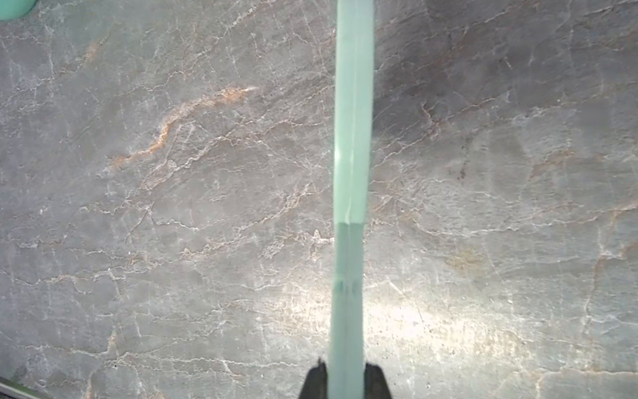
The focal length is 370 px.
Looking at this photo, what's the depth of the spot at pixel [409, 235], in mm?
Its depth is about 242mm.
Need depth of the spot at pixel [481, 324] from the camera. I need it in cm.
The camera is 22.9cm from the spot at pixel [481, 324].
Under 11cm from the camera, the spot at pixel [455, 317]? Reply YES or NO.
NO
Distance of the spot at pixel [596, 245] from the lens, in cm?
It's 19.7cm away.
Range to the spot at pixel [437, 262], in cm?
Close to 23.6cm.
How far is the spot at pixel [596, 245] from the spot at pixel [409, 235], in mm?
Approximately 103mm.
